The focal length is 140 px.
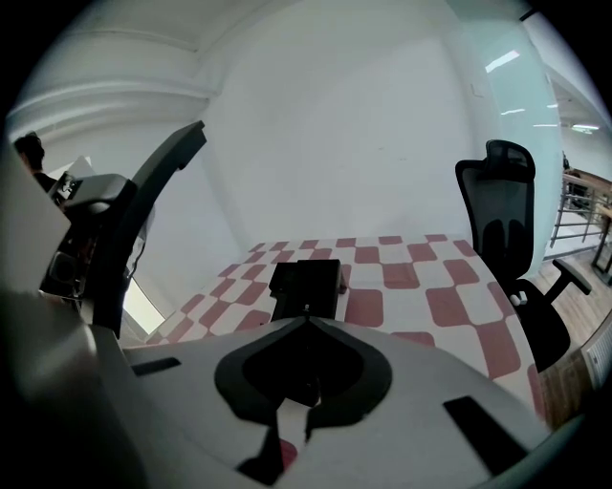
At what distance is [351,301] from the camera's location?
0.857ft

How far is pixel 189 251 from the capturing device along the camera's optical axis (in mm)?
1145

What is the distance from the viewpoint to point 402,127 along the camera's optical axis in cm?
62.3

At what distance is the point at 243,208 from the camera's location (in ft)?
4.34

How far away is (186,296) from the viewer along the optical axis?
1084 millimetres

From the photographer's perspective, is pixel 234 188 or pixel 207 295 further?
pixel 234 188

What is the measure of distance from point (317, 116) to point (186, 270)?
64.27 inches

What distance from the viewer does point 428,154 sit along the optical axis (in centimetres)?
63.4

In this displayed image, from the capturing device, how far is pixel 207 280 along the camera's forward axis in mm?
1299

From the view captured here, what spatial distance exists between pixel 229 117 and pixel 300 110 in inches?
25.96

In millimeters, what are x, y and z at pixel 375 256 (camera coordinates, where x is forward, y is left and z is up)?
(363, -178, -31)

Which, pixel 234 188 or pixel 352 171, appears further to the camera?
pixel 234 188

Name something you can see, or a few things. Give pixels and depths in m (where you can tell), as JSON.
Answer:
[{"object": "red-and-white checked cloth", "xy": [449, 305]}, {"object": "white wall", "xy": [335, 135], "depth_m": 0.778}, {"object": "black office chair", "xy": [505, 223]}, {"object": "handset", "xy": [158, 186]}]

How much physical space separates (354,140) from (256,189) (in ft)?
2.78

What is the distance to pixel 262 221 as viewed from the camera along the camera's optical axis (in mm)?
1310

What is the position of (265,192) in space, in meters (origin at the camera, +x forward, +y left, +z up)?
(1.151, 0.357, 0.441)

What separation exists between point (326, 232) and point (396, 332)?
979mm

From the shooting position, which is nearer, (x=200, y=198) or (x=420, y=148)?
(x=420, y=148)
